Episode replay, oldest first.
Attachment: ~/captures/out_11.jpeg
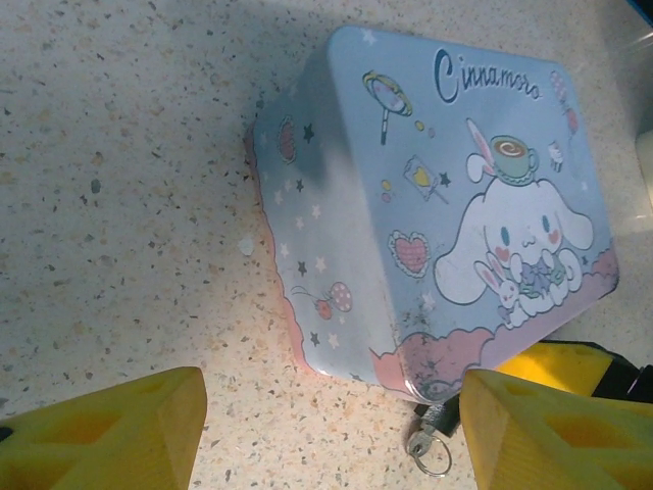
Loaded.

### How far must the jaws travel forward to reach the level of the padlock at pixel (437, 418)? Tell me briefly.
Something like 8.0 centimeters.

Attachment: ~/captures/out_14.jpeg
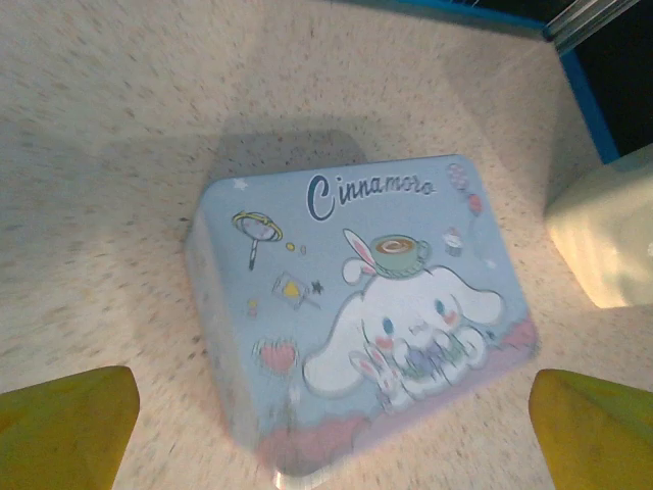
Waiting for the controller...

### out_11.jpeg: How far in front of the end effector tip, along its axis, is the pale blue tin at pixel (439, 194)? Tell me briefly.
7.0 centimeters.

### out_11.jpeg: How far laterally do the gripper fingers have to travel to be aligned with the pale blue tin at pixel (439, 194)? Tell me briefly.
Looks like 3.8 centimeters right.

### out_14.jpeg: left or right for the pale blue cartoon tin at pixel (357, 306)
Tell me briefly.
Right, as far as I can tell.

